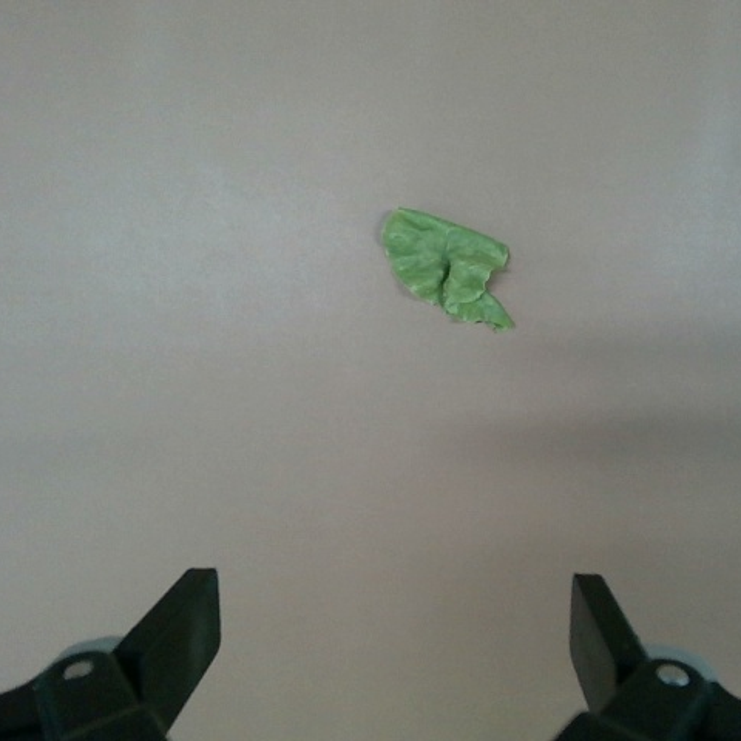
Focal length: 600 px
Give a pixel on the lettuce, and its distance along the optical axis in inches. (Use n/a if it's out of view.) column 448, row 267, 22.1 inches
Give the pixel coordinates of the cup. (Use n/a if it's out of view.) n/a
